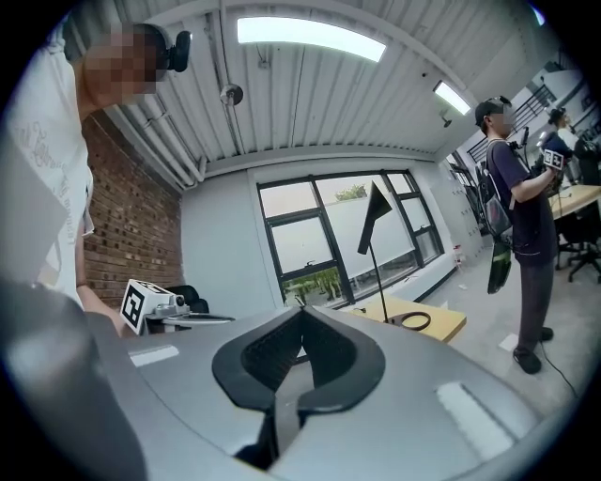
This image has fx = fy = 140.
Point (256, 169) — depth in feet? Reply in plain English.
In this image, the depth of point (256, 169) is roughly 6 ft.
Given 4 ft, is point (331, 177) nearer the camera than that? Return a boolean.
false
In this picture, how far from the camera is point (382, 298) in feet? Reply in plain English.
The z-distance from the camera to point (382, 298) is 2 ft.
